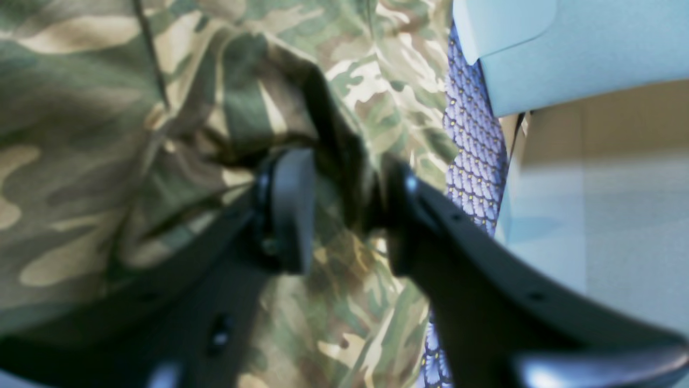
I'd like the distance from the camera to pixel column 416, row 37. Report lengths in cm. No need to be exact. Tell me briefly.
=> Looks like 29 centimeters.
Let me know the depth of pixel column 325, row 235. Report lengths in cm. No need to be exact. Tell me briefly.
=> Roughly 17 centimeters from the viewpoint.
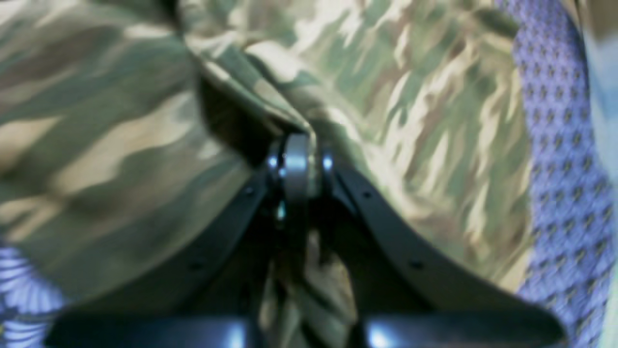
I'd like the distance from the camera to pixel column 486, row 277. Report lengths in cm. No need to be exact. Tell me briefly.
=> Looks like 19 centimeters.
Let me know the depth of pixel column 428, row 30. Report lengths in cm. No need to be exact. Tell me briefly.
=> Roughly 22 centimeters from the viewpoint.
